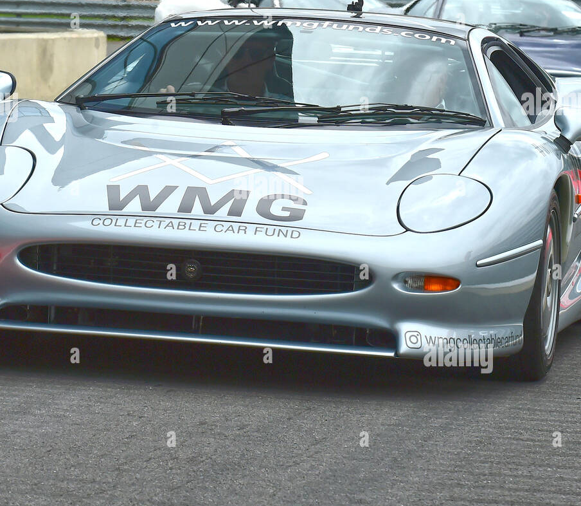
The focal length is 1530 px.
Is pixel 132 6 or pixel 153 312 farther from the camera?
pixel 132 6

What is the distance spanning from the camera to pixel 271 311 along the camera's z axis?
5.03 metres

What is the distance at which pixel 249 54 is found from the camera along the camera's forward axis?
6.18m

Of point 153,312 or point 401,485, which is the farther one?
point 153,312

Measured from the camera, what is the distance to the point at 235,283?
5.06 m

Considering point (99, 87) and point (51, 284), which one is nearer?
point (51, 284)

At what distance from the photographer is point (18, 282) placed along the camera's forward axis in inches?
204

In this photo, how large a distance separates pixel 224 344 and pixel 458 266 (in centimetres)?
81

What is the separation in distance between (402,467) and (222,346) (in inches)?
53.8

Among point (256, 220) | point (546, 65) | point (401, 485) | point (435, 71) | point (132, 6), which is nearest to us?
point (401, 485)

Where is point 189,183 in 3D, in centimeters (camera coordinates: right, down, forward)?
(-34, -23, 514)

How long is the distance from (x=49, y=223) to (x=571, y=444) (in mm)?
1844

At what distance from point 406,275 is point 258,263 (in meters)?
0.49

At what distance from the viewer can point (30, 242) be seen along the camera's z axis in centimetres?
513

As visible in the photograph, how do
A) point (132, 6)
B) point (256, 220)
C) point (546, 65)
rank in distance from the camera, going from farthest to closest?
point (132, 6), point (546, 65), point (256, 220)

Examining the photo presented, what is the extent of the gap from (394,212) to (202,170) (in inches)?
26.5

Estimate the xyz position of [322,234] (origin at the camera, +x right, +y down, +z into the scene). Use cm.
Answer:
(11, -6, 499)

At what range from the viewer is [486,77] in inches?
239

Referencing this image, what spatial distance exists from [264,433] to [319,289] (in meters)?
0.60

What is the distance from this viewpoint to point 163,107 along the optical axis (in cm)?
590

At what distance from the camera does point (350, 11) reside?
659cm

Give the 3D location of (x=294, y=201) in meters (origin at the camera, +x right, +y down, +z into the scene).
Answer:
(0.01, -0.17, 5.08)

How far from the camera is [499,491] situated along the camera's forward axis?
4.17 metres
